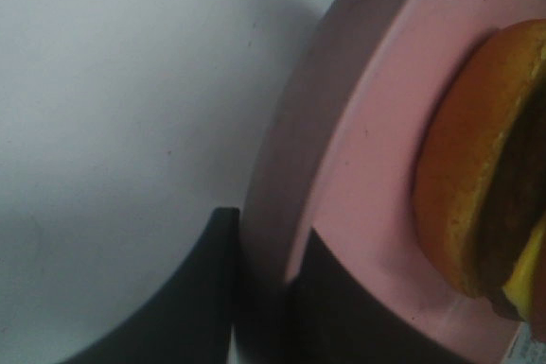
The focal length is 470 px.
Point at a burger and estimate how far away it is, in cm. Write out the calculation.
Location: (481, 166)
Edges: (484, 43), (484, 296)
Apparent size = 296 - 43 = 253 px
Physical size ~ 7.2 cm
Distance = focal length * physical size / apparent size = 470 * 7.2 / 253 = 13.4 cm
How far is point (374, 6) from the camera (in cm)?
8.1
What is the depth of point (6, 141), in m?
0.181
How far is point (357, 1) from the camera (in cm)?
8.5
